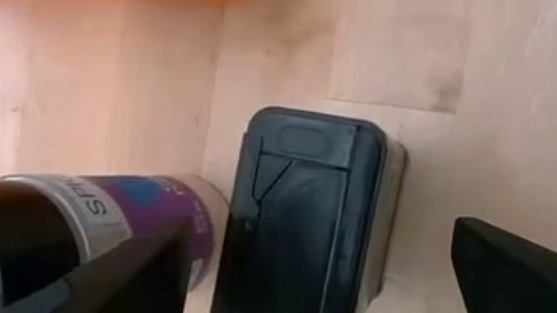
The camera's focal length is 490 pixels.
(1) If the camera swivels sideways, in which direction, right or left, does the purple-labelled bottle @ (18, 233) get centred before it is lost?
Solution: left
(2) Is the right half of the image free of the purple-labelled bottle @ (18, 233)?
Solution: yes
